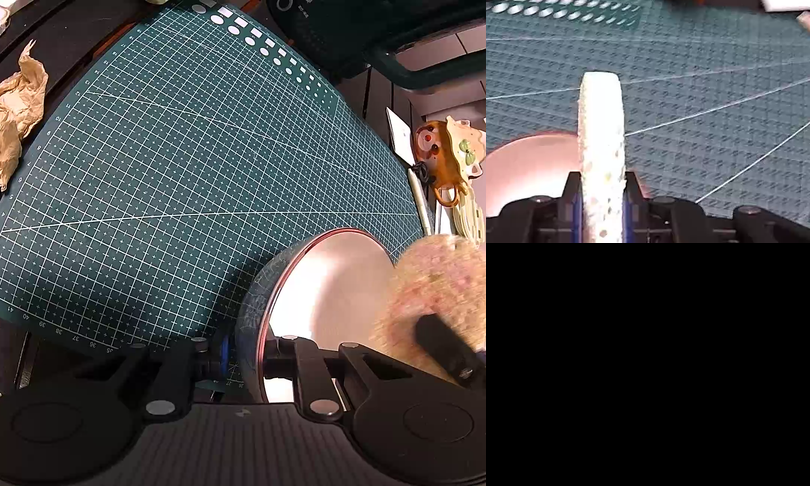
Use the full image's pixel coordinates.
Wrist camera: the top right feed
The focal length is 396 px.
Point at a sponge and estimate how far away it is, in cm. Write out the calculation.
Pixel: (600, 168)
Edges: (580, 180), (625, 180)
Span in pixels = 625 - 580 = 45 px
Actual span ≈ 1.4 cm
Depth = focal length * actual span / span in pixels = 396 * 1.4 / 45 = 12.3 cm
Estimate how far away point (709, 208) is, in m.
0.241
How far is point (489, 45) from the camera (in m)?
0.349
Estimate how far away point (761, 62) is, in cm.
30.0
